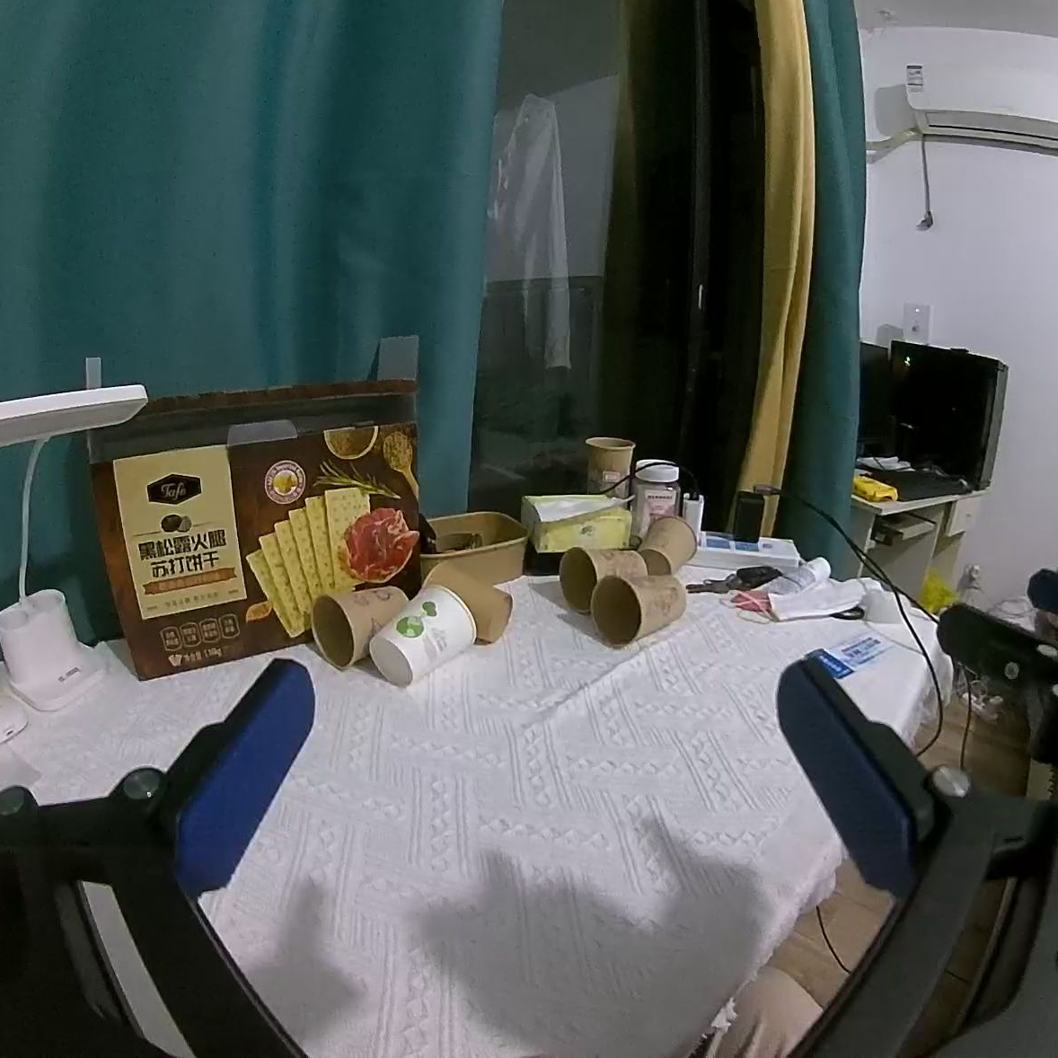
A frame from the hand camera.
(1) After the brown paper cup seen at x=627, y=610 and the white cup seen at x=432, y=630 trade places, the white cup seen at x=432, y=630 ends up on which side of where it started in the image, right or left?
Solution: right
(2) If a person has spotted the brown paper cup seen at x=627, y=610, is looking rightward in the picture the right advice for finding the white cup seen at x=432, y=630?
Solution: no
